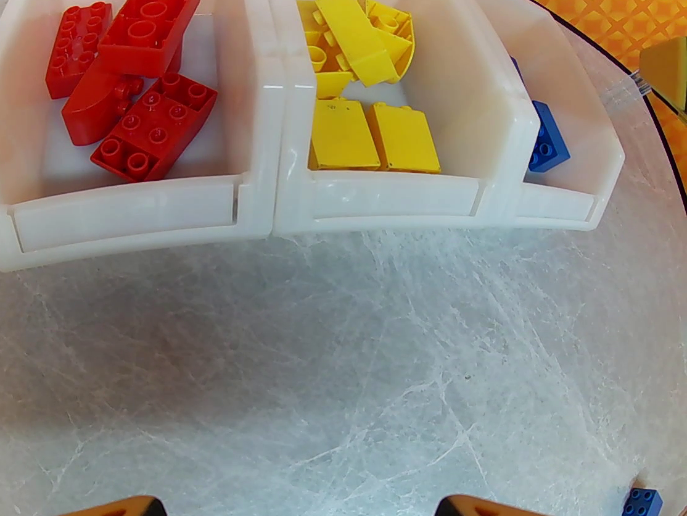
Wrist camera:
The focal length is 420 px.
A cursor meant for the blue brick near (551, 153) was placed on the small red lego near (142, 39) by mistake. Which direction, as seen in this photo, corrects it: right or left?
right
With the camera held level facing south, which way from centre lies the small red lego near (142, 39), west or east?
east
If the small red lego near (142, 39) gets picked up only if it is not farther from the camera than the blue brick near (551, 153), does the small red lego near (142, 39) get picked up?
yes
